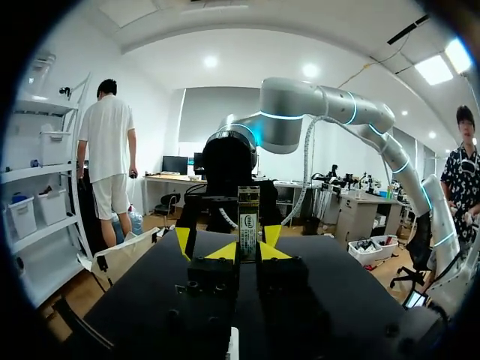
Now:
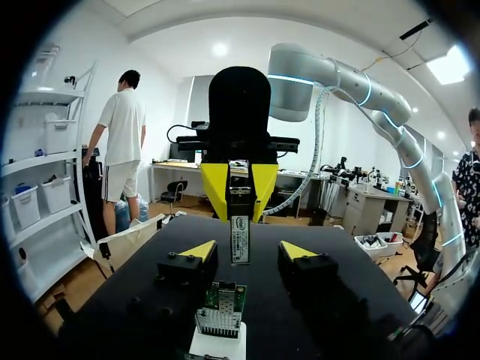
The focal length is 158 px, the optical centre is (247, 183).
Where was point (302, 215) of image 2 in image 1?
[296, 224]
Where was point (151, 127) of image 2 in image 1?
[143, 139]
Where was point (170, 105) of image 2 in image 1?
[162, 117]
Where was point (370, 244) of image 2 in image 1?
[365, 248]
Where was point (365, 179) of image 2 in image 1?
[357, 185]
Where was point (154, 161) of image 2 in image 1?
[147, 174]
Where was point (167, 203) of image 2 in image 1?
[161, 216]
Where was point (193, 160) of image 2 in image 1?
[185, 173]
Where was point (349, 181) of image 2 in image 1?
[340, 188]
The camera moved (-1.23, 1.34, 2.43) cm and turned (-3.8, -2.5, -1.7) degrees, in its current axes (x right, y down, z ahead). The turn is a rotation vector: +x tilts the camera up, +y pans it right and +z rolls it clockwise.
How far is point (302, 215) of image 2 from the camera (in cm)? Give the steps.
Match in image 1: (296, 224)
Lens distortion: small
Without the rotation = (296, 224) rotated by (3.8, 2.5, 1.7) degrees = (302, 215)
Disparity in x = 302 - 302 = 0 px, too small to triangulate
Estimated depth ~ 267.9 cm
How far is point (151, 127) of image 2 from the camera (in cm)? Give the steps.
Match in image 1: (143, 139)
Lens distortion: too large to triangulate
Estimated depth ~ 220.4 cm
